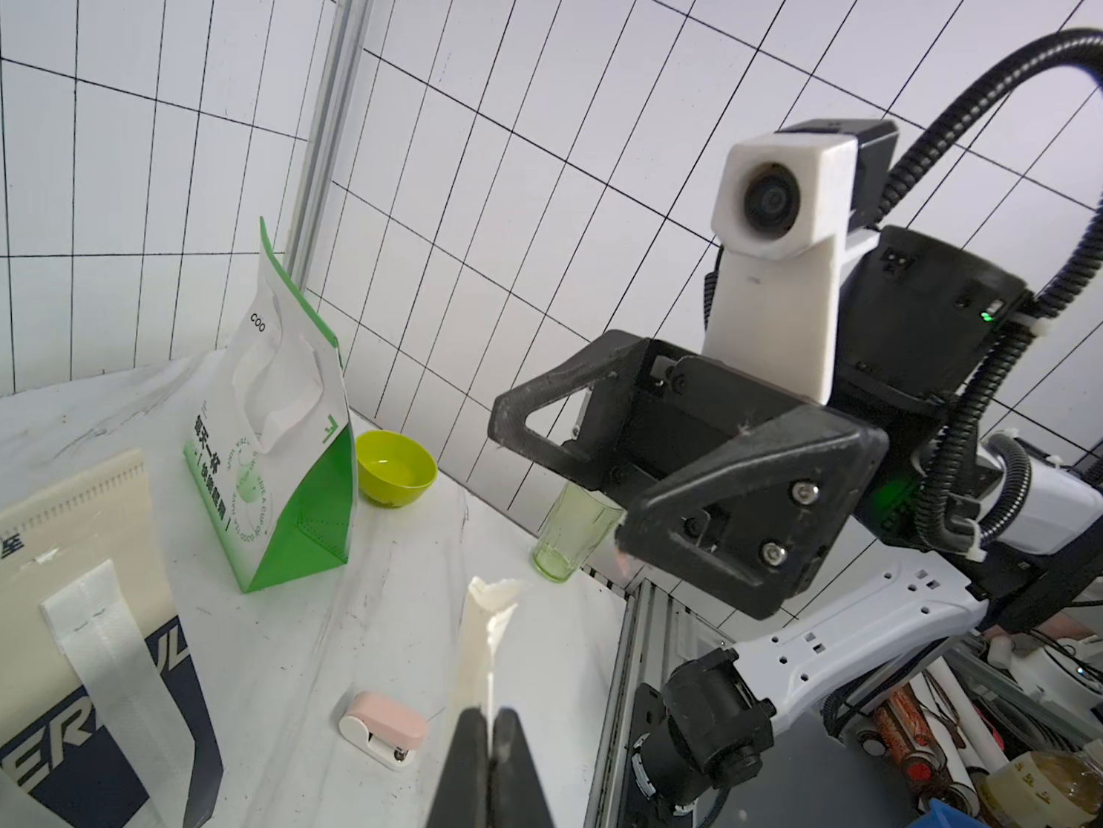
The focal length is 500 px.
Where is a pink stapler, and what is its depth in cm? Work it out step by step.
Location: (382, 725)
Edges: (350, 706), (417, 749)
Apparent size = √((417 - 350)² + (749 - 706)²) = 80 px
Physical size ≈ 6.3 cm
Depth = focal length · physical size / apparent size = 500 · 6.3 / 80 = 39.4 cm
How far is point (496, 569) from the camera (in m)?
0.649
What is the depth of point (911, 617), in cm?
41.1
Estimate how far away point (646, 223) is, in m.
0.624
